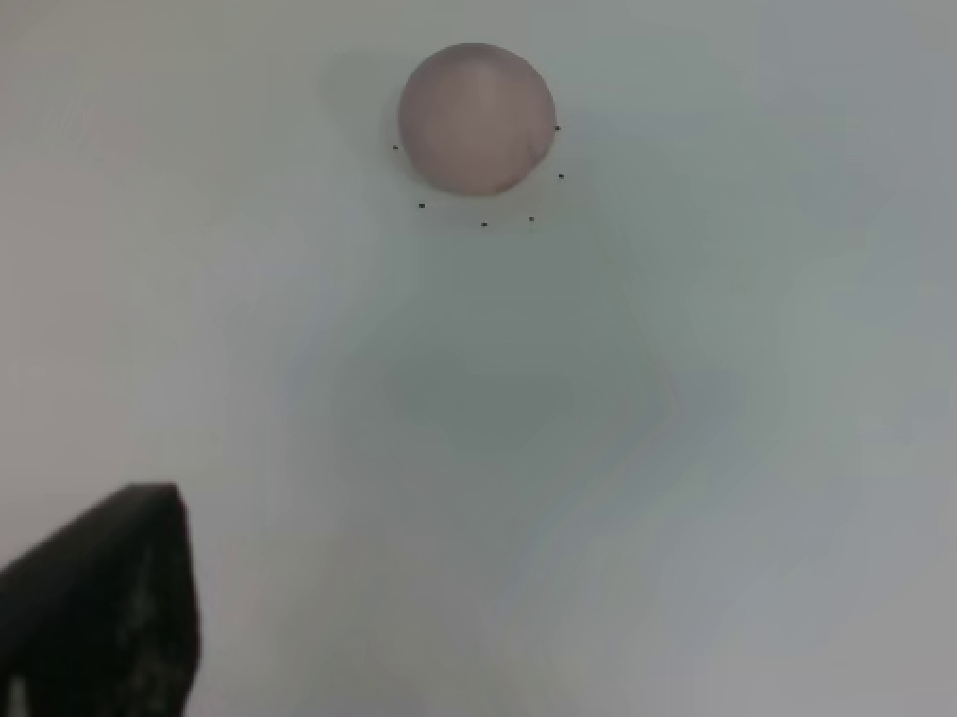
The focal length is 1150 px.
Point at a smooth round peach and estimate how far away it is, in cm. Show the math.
Pixel: (478, 119)
Edges: (406, 154), (544, 85)
Size in pixels = √((544 - 406)² + (154 - 85)²) = 154 px
Actual size ≈ 6.5 cm
Distance from the camera = focal length · actual size / size in pixels = 1150 · 6.5 / 154 = 48.5 cm
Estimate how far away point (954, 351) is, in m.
0.478
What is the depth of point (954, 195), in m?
0.540
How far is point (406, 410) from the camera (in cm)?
42.9
